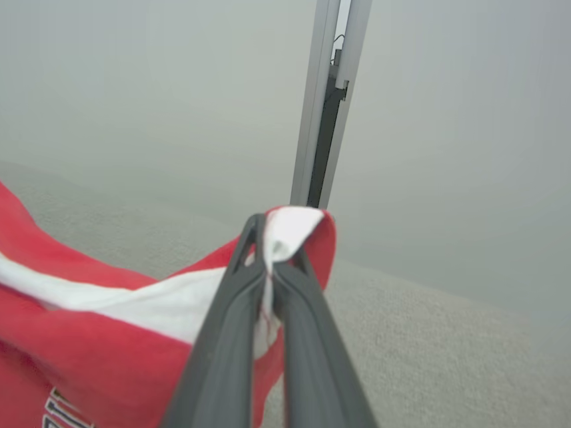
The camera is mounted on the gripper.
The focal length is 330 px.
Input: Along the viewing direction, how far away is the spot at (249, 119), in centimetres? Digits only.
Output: 65.4
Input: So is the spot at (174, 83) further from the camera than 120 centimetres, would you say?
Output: no
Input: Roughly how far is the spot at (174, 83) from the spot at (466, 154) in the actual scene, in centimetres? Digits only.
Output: 57.4
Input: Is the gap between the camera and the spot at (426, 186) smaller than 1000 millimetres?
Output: yes
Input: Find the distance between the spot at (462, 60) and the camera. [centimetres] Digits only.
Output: 51.7
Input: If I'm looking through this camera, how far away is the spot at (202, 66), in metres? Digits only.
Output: 0.637
